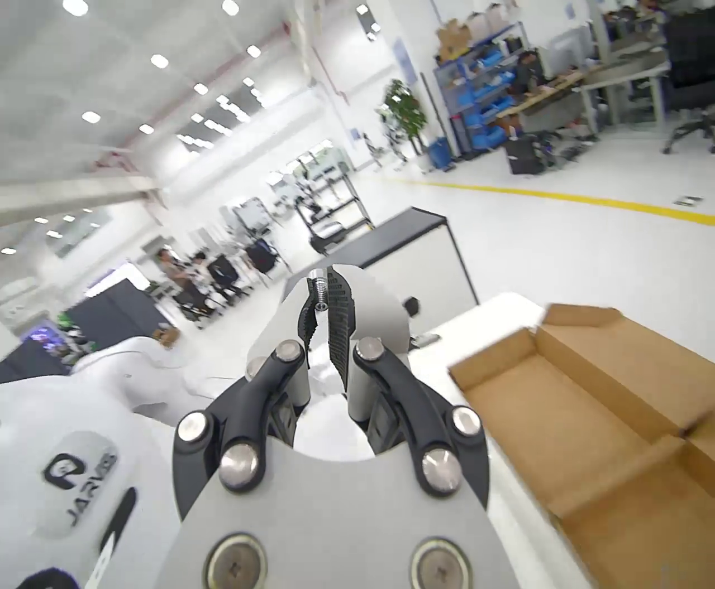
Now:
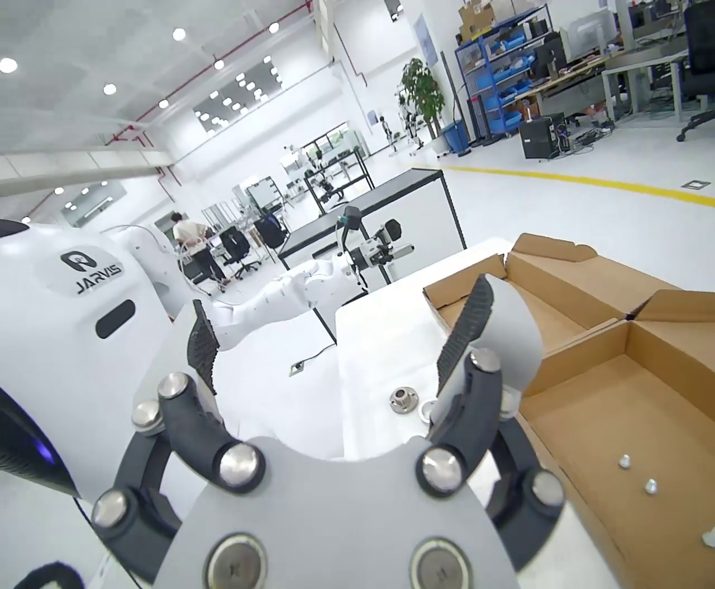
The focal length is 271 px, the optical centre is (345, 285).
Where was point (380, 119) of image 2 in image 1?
[363, 136]
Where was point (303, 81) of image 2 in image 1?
[285, 102]
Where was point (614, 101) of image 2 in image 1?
[594, 113]
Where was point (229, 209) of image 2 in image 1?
[217, 231]
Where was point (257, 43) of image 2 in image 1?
[239, 67]
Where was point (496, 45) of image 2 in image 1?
[474, 63]
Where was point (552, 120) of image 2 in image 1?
[536, 137]
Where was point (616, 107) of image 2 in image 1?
[597, 120]
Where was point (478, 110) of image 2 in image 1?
[460, 127]
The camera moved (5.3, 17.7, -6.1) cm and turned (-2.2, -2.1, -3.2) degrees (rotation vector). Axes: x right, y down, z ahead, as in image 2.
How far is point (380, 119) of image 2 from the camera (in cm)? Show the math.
In image 1: (363, 136)
Lens distortion: small
Without the rotation = (363, 136) rotated by (2.2, 2.1, 3.2) degrees = (382, 123)
Shift in y = 123 - 119 = 4 px, too small to triangulate
Depth ≈ 578.9 cm
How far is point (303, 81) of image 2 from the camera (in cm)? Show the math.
In image 1: (285, 102)
Lens distortion: small
Without the rotation = (285, 102) rotated by (2.2, 2.1, 3.2) degrees = (305, 85)
Shift in y = 85 - 81 = 4 px, too small to triangulate
Depth ≈ 563.8 cm
